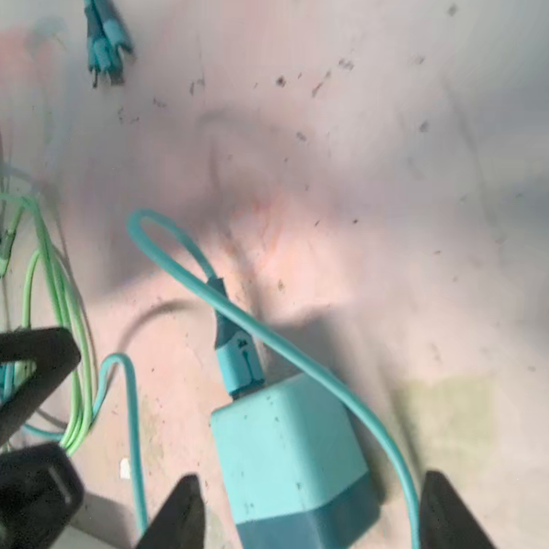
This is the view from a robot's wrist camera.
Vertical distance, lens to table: 13 cm.
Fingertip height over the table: 6 cm.
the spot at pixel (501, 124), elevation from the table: 0 cm.
